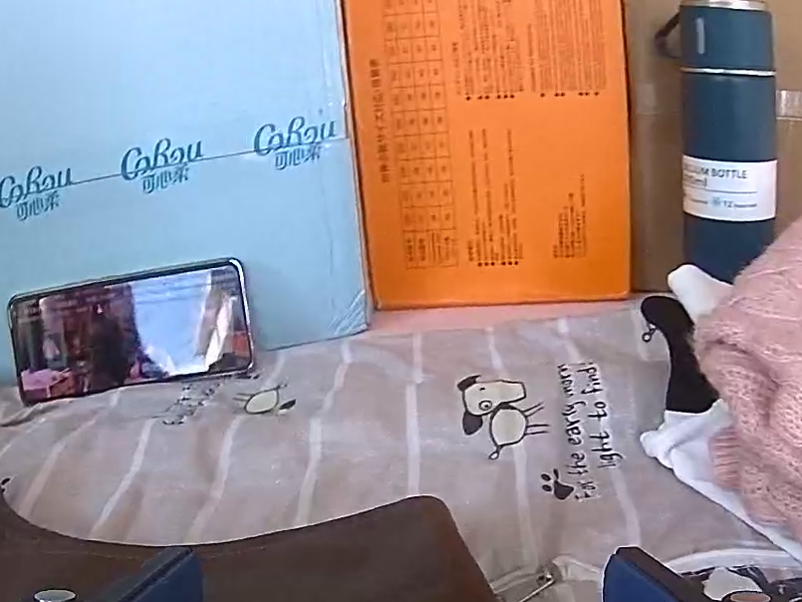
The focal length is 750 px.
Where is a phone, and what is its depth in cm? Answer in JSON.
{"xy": [153, 326], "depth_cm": 45.5}
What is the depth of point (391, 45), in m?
0.484
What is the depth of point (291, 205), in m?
0.467
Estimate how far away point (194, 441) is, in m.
0.355
